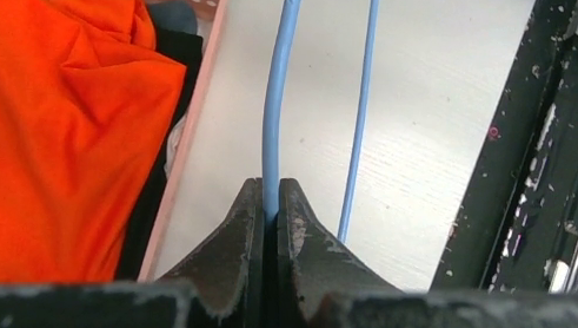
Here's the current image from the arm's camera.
Camera-to-point at (100, 266) range?
Options: 0.36 m | 0.17 m
=> 0.36 m
how far is the point at (352, 140) from the point at (233, 169) in real life
Options: 0.11 m | 0.22 m | 0.46 m | 0.05 m
=> 0.11 m
The point at (233, 169) is how far from the camera?
Options: 0.22 m | 0.45 m | 0.11 m
=> 0.45 m
Determine whether the point at (257, 246) is positioned farther from the camera than the point at (352, 140).
Options: No | Yes
=> No
Can you tell how far the point at (77, 83) is from the camera?
Options: 0.20 m | 0.35 m
=> 0.35 m
Estimate the distance from the camera to the point at (374, 264).
Options: 0.45 m | 0.81 m
=> 0.45 m
What's the camera depth reading for the point at (394, 125)?
Options: 0.21 m | 0.46 m
=> 0.46 m
Calculate the distance from the point at (374, 264) to the point at (394, 125).
Options: 0.18 m | 0.12 m | 0.26 m
=> 0.12 m
